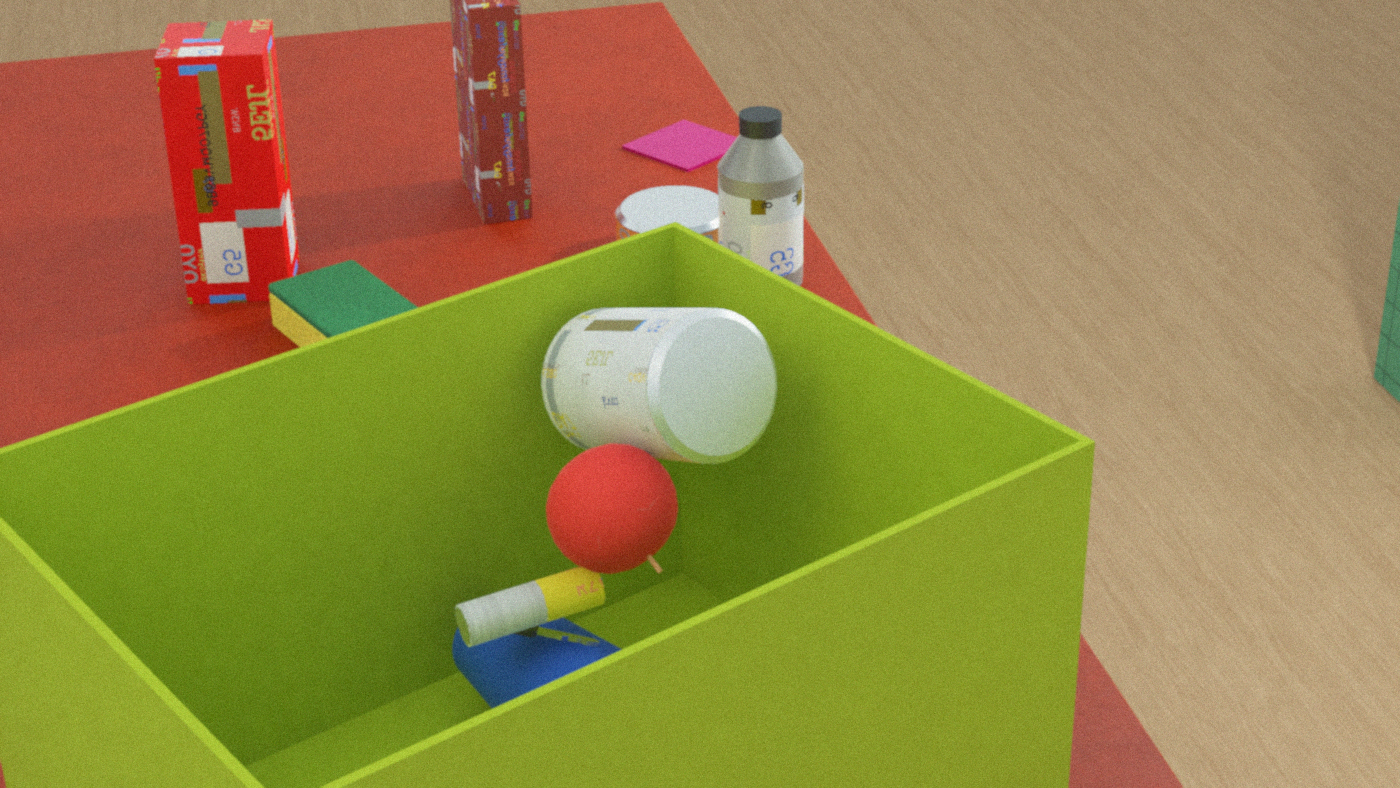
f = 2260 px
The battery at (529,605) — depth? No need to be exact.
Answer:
108cm
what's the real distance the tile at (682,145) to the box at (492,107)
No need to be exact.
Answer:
22cm
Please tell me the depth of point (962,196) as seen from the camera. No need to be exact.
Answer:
352cm
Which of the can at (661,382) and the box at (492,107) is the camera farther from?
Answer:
The box
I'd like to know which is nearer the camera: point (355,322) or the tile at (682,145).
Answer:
Point (355,322)
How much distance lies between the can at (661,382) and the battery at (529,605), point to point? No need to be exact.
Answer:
13cm
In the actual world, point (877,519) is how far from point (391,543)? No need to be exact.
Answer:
25cm
